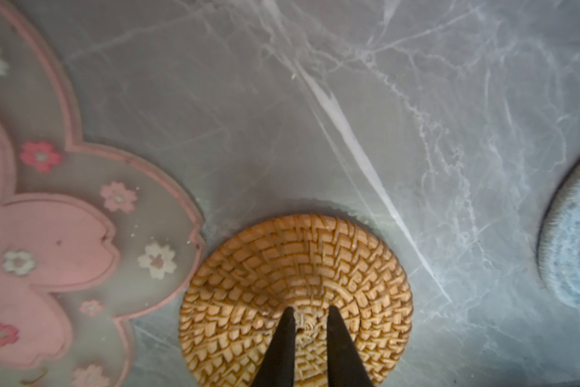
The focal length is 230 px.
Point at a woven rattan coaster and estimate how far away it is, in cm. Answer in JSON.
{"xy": [296, 268], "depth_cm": 9.7}
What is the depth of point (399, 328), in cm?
11.1
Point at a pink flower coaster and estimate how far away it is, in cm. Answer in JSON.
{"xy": [64, 236], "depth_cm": 8.3}
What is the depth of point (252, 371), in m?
0.109
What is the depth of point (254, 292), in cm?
9.8
